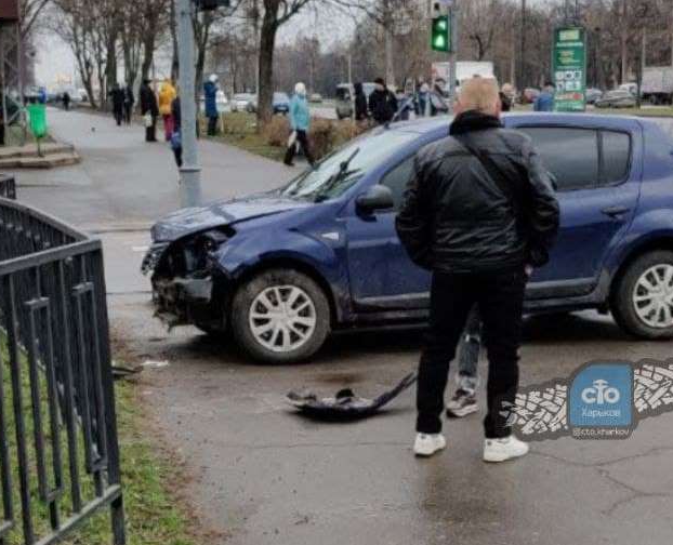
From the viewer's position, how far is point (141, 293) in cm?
1173

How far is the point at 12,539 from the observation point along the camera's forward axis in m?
4.43

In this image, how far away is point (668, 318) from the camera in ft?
28.5

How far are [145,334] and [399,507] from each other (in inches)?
188

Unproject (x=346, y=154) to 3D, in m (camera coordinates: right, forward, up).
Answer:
(0.08, 9.12, 0.88)

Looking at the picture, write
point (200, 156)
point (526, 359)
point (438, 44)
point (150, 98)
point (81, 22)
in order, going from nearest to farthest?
point (526, 359), point (438, 44), point (200, 156), point (150, 98), point (81, 22)

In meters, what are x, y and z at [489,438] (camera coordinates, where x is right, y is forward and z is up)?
(0.71, 5.74, -0.77)

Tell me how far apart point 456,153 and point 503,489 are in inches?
58.8

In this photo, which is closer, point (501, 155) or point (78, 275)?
point (78, 275)

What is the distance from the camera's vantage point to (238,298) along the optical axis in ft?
26.8

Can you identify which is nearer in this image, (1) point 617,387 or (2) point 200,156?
(1) point 617,387

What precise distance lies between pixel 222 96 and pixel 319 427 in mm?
61957

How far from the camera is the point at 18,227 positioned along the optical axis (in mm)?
6889

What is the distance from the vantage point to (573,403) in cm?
662

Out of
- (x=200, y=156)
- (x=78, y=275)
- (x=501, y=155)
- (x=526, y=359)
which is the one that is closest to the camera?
(x=78, y=275)

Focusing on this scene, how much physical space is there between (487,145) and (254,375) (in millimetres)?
2983

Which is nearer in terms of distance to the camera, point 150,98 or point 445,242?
point 445,242

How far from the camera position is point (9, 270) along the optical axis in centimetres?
396

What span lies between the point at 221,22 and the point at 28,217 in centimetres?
4806

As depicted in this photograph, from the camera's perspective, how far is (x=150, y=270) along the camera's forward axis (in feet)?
28.2

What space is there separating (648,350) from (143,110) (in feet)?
103

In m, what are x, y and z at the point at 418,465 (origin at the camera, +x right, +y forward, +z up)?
(0.38, 5.74, -0.90)

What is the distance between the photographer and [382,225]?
27.1 feet
